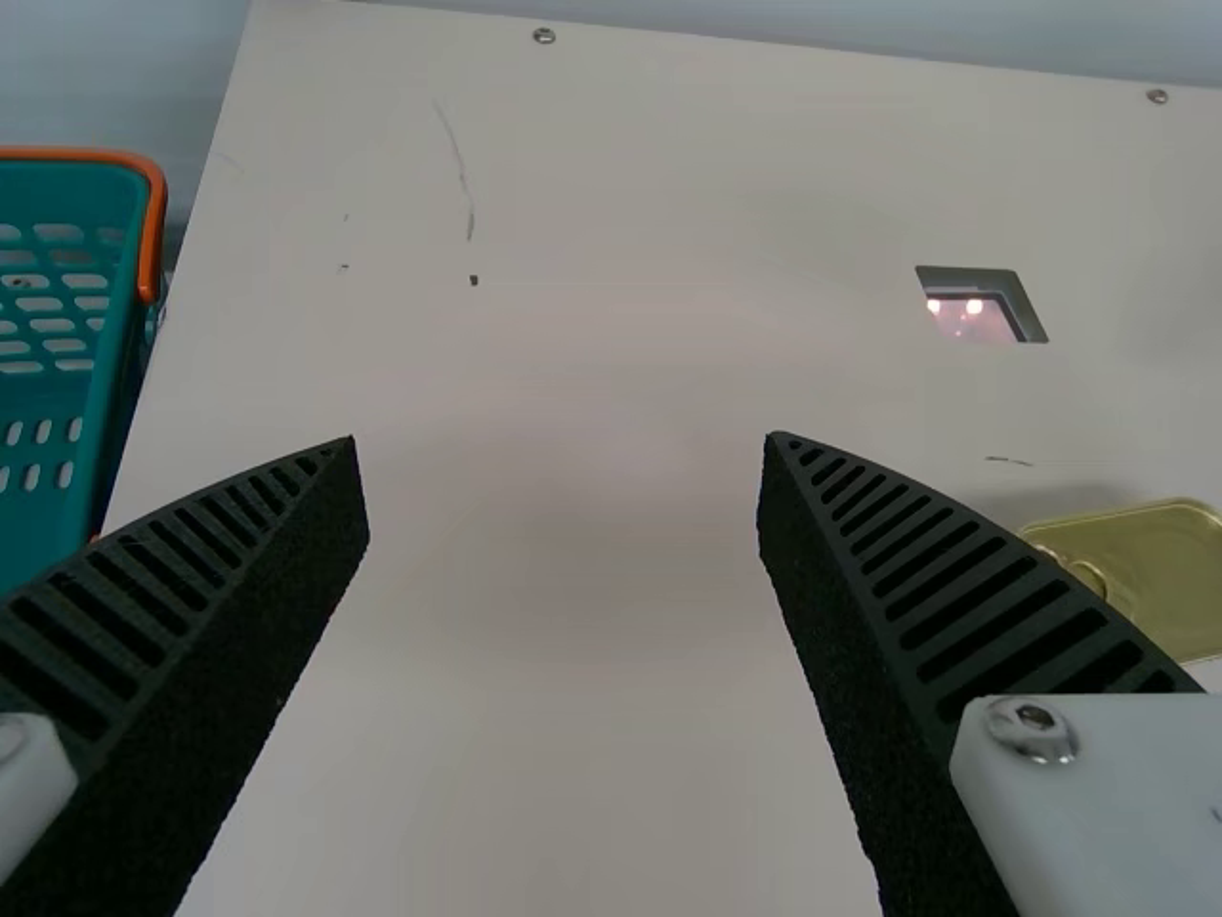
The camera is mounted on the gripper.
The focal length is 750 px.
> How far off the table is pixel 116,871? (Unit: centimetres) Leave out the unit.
17.3
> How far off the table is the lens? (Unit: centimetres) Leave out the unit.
26.0
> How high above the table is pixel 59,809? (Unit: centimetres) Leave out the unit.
18.3
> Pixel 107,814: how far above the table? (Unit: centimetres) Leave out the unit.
17.7
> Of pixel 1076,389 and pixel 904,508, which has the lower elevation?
pixel 1076,389
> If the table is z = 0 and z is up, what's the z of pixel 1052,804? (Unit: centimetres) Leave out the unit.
20.0
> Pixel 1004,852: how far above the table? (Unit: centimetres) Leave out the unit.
19.8
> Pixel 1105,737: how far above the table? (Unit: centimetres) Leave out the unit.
19.9
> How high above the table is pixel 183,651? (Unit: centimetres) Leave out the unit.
17.2
